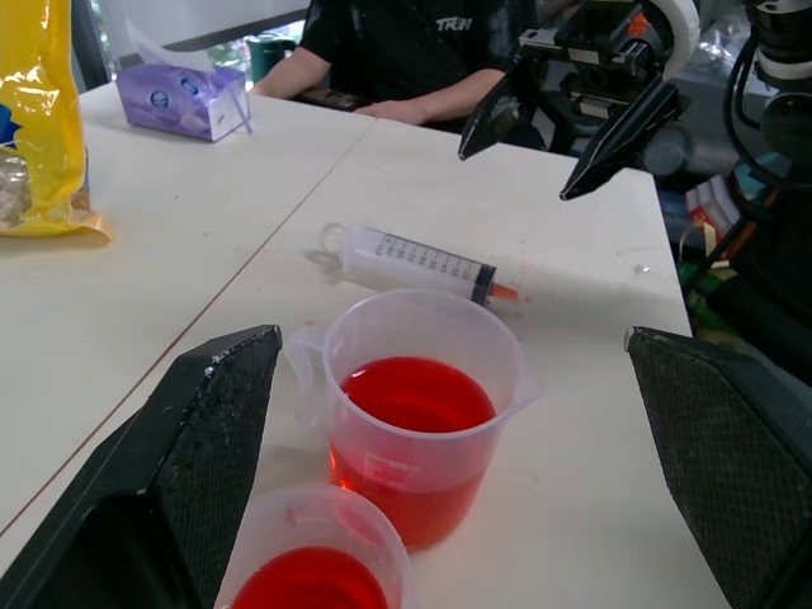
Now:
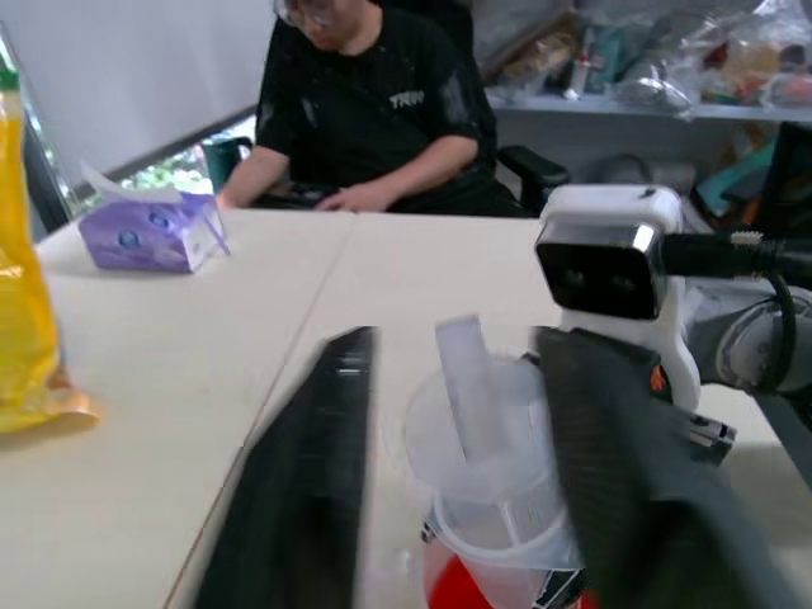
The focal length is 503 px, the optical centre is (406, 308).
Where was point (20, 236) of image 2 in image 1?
[63, 64]
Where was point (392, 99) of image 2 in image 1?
[439, 22]
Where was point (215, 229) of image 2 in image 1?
[240, 106]
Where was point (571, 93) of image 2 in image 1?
hidden
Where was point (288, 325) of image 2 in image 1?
[290, 199]
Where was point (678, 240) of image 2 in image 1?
moved
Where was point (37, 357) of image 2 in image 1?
[66, 176]
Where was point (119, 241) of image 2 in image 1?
[151, 100]
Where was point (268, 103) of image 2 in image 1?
[317, 5]
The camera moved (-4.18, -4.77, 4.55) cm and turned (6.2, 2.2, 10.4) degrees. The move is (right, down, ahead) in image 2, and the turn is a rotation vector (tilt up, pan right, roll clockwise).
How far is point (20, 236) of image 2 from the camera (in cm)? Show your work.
In image 1: (63, 64)
Lens distortion: too large to triangulate
Depth by eye: about 33.4 cm
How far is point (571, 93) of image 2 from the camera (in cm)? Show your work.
In image 1: hidden, so can't triangulate
Depth by eye: about 138.4 cm
